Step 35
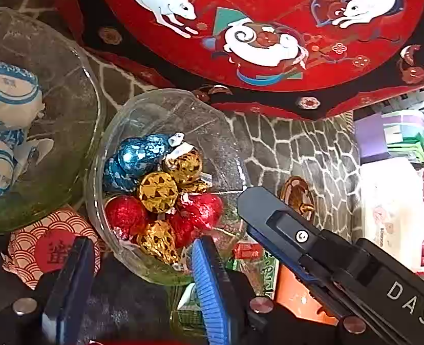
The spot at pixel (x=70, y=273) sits 8.4 centimetres from the camera.
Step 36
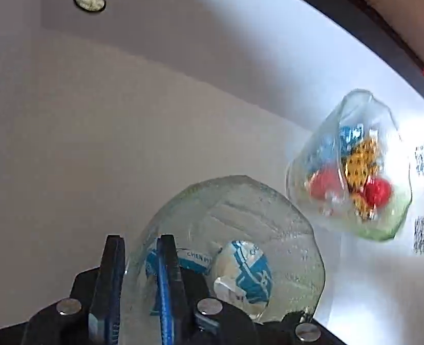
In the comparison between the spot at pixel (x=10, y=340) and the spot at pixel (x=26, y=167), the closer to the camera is the spot at pixel (x=10, y=340).
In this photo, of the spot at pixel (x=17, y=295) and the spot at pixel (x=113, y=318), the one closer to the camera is the spot at pixel (x=113, y=318).
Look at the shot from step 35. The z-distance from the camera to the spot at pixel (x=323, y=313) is 25.1 centimetres.
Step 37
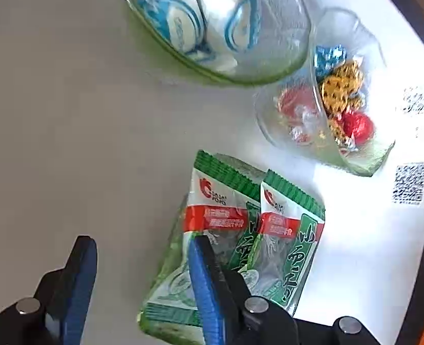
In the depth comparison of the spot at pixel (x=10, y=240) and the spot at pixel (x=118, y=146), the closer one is the spot at pixel (x=10, y=240).
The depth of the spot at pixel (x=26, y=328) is 6.1 centimetres.
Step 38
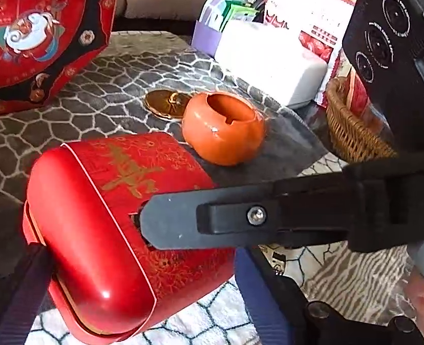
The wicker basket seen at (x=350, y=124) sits 40.1 centimetres from the camera.
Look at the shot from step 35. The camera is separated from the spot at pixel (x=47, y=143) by 13.7 centimetres.
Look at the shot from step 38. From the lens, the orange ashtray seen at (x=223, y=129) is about 30.8 centimetres away.
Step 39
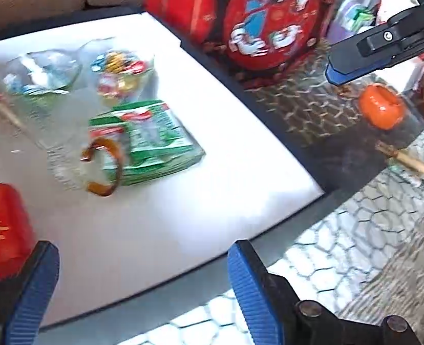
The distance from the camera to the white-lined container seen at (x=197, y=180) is 33.7 centimetres.
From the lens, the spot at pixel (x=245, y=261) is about 10.5 centimetres away.
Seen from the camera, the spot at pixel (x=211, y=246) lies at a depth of 29.4 centimetres.
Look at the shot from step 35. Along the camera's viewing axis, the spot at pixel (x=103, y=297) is 18.3 centimetres out.
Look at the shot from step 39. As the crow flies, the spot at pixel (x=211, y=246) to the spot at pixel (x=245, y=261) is 19.4 centimetres.
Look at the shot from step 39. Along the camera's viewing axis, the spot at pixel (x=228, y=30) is 38.1 centimetres out.
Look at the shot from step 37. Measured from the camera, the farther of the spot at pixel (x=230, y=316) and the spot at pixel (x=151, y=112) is the spot at pixel (x=151, y=112).
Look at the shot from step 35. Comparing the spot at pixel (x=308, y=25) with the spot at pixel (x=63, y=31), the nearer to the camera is the spot at pixel (x=308, y=25).
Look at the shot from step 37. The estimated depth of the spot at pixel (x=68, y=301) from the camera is 7.4 centimetres.
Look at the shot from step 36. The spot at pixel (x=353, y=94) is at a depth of 18.6 centimetres.
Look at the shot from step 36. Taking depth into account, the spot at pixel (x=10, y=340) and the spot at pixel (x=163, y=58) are 18.1 centimetres apart.
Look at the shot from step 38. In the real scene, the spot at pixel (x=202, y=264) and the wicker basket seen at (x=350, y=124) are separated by 36.0 centimetres, point to point.
